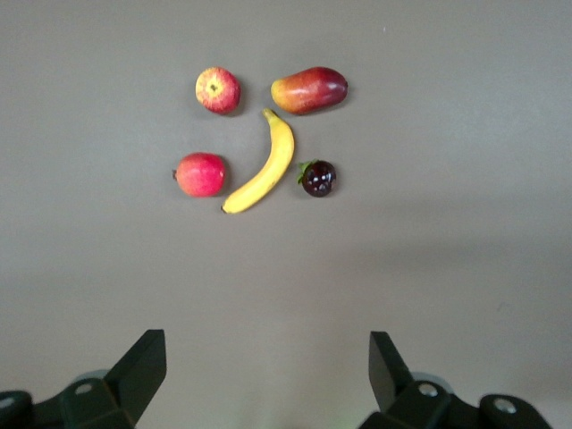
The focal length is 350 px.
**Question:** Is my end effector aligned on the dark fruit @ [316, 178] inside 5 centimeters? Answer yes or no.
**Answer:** no

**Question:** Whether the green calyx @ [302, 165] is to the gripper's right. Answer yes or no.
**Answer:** yes

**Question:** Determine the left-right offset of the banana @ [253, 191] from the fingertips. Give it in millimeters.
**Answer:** left 51 millimeters

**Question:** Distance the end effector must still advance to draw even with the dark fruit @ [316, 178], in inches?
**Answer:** roughly 16.0 inches

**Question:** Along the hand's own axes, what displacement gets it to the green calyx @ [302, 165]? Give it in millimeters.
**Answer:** right 32 millimeters, then up 113 millimeters, then forward 431 millimeters

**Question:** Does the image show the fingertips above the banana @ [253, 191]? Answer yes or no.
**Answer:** no

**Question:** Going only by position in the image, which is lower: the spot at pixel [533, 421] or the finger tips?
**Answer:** the spot at pixel [533, 421]

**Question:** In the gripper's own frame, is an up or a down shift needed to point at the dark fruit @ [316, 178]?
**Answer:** up

